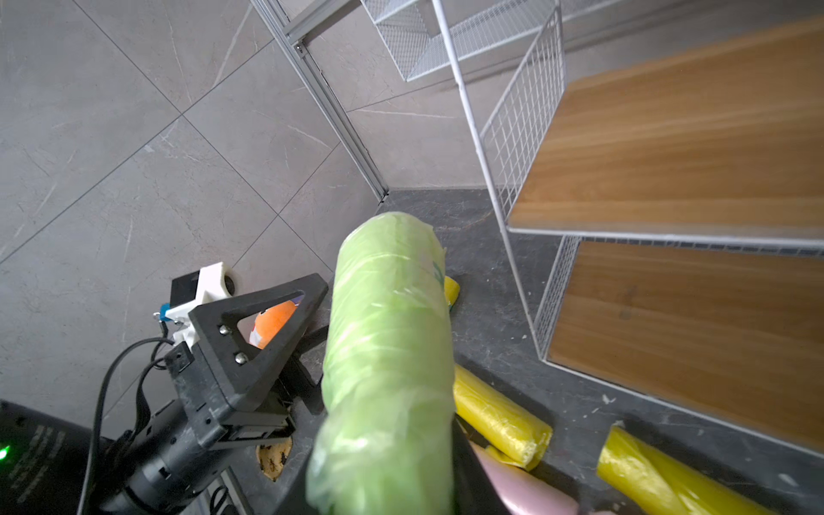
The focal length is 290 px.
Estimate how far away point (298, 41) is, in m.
0.641
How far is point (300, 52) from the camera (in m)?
0.662
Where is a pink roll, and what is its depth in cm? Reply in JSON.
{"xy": [513, 489], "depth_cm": 28.5}
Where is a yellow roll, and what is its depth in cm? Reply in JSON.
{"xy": [667, 489], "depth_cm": 23.9}
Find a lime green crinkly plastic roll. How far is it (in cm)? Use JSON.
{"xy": [387, 269], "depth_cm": 11.3}
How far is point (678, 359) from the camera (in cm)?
31.1
